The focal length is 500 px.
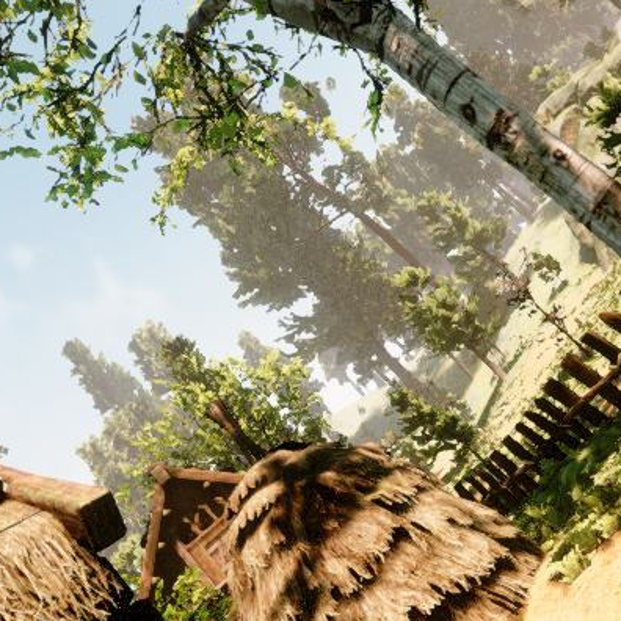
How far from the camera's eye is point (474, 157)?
3111 inches

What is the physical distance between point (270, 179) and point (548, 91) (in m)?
32.6

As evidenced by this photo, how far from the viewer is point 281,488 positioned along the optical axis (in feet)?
16.4

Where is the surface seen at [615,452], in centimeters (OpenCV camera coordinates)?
(422, 195, 621)

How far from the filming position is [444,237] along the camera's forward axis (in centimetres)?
5927

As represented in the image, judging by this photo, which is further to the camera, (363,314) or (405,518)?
(363,314)

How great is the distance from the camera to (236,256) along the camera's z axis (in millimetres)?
78862

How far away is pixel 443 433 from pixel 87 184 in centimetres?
1706

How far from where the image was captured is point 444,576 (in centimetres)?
400

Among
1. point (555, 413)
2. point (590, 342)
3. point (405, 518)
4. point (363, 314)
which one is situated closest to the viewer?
point (405, 518)

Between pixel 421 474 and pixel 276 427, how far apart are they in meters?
21.5

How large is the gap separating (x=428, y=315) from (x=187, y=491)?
23.1 m

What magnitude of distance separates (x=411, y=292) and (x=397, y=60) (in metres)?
58.7

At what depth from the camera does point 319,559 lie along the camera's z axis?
4359 millimetres

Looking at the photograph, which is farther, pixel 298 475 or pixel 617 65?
pixel 617 65

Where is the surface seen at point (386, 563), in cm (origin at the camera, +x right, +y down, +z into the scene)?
(69, 230, 420)

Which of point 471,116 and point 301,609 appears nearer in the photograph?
point 301,609

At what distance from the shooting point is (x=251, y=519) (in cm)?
481

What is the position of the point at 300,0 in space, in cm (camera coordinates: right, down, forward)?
(-4, -361, 671)

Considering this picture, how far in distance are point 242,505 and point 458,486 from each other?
7.14m

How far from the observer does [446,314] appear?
113 feet

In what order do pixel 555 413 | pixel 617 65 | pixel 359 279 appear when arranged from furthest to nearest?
1. pixel 359 279
2. pixel 617 65
3. pixel 555 413

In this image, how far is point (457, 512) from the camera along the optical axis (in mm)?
4595
